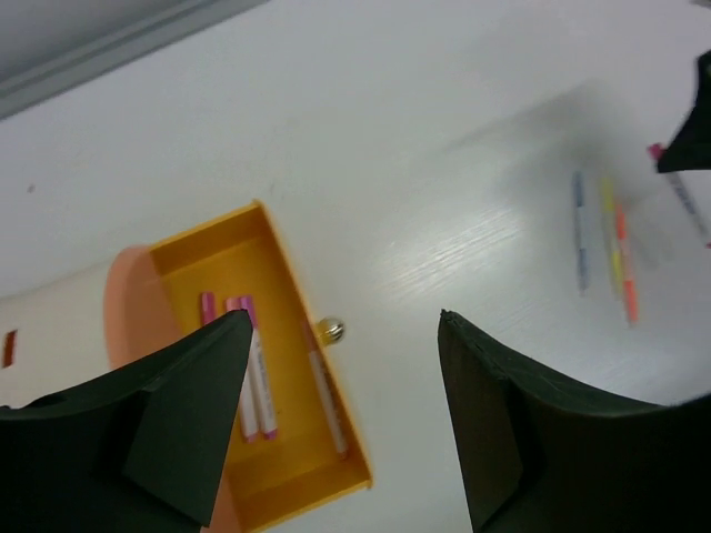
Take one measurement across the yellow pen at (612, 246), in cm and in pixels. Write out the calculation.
Actual size ≈ 14.3 cm
Endpoints: (604, 176), (619, 297)
Size in the image = √((619 − 604)² + (297 − 176)²) = 122 px
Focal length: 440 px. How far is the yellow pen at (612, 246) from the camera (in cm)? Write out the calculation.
Depth = focal length × actual size / size in the image = 440 × 14.3 / 122 = 51.6 cm
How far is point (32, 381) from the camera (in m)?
0.227
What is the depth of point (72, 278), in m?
0.266
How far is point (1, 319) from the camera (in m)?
0.250
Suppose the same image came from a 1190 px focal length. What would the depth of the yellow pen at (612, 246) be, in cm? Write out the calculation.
Depth = focal length × actual size / size in the image = 1190 × 14.3 / 122 = 139.5 cm
